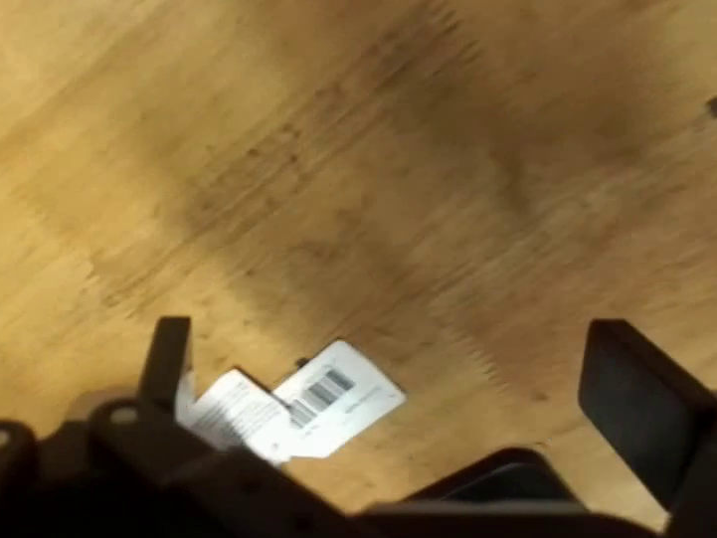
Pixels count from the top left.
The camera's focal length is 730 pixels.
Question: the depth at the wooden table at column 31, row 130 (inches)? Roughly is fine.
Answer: About 8 in from the camera.

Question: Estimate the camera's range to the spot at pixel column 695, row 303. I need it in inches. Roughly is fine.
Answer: Somewhere near 10 in.

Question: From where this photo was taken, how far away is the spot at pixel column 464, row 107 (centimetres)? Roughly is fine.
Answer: I'd estimate 21 cm.

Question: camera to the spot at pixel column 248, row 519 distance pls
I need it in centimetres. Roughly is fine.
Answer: Around 9 cm.

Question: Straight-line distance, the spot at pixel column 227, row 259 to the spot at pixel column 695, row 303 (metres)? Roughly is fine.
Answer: About 0.14 m, straight-line.

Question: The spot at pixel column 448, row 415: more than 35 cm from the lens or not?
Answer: No

